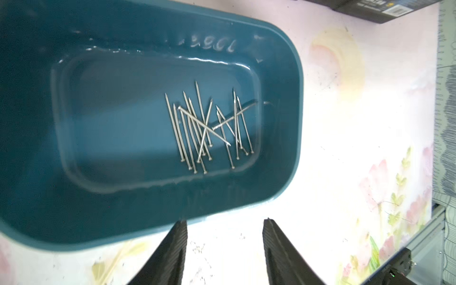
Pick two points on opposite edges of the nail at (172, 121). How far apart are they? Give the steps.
True size ~ 7.4 cm
Endpoints: (166, 94), (183, 161)
Apparent size = sqrt((183 - 166)**2 + (161 - 94)**2) = 69 px
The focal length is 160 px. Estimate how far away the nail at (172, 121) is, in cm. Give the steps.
Depth = focal length * true size / apparent size = 160 * 7.4 / 69 = 17.2 cm
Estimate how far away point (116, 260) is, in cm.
18.1
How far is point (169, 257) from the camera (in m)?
0.07
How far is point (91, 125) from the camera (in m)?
0.15
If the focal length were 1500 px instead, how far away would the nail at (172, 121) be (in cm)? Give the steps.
Depth = focal length * true size / apparent size = 1500 * 7.4 / 69 = 160.9 cm
